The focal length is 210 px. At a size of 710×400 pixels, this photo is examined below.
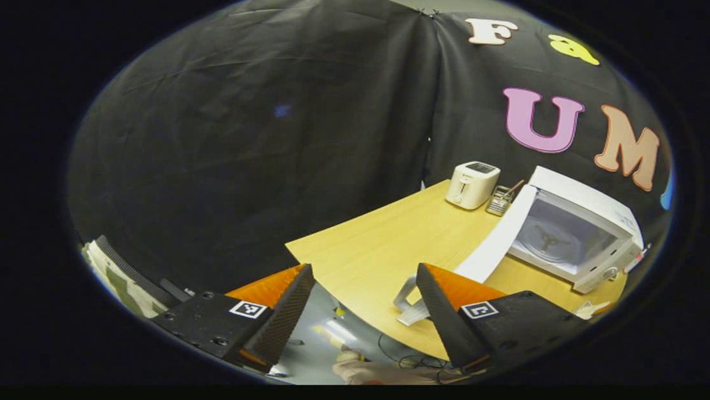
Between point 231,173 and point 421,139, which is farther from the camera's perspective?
point 421,139

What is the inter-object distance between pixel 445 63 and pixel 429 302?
984mm

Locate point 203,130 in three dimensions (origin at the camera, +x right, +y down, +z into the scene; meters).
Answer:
(-0.400, -0.199, 0.395)

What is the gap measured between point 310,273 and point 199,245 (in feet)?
2.058

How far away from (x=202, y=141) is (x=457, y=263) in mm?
727

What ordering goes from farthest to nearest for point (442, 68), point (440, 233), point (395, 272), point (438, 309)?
point (442, 68) → point (440, 233) → point (395, 272) → point (438, 309)

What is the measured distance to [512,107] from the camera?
0.518m

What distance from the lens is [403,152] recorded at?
2.680 feet

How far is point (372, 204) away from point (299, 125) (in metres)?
0.480

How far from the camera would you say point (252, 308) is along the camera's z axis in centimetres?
7.0

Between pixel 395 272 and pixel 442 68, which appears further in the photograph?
pixel 442 68

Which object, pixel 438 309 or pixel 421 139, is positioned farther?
pixel 421 139

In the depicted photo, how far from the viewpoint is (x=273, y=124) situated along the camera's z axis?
496 mm

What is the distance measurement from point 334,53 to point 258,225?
0.663m

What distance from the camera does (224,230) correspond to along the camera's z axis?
21.86 inches

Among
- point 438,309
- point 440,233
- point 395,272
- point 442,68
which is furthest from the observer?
point 442,68

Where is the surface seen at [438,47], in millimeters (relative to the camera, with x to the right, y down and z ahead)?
(353, -763, 598)

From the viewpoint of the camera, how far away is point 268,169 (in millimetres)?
555

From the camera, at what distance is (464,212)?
61.2 centimetres

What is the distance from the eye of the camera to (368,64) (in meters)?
0.534

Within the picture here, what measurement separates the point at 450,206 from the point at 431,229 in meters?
0.170

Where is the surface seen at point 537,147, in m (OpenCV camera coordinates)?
(0.650, -0.208, 0.490)

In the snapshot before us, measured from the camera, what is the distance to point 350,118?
612 millimetres
